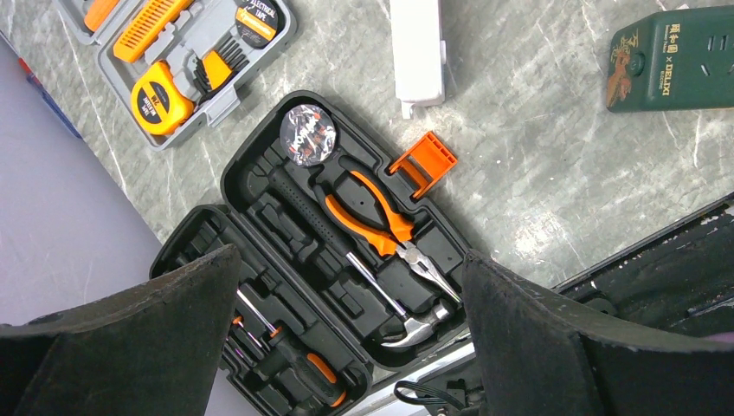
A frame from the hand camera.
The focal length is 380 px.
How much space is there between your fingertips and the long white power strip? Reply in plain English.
0.158 m, roughly.

